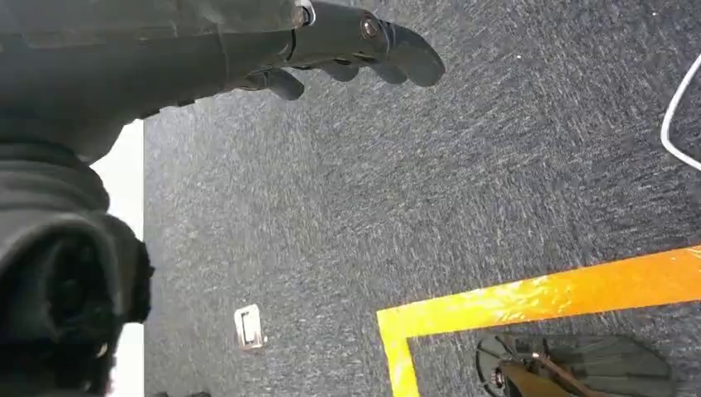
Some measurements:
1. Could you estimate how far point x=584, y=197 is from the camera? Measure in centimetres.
Approximately 49.4 centimetres.
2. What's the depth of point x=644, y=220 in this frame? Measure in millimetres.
Approximately 447 millimetres.
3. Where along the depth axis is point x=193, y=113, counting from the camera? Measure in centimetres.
Approximately 139.6 centimetres.
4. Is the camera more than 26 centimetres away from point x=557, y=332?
Yes.
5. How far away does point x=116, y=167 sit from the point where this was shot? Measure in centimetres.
Approximately 167.3 centimetres.
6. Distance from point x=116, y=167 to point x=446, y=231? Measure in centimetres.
Approximately 168.2 centimetres.
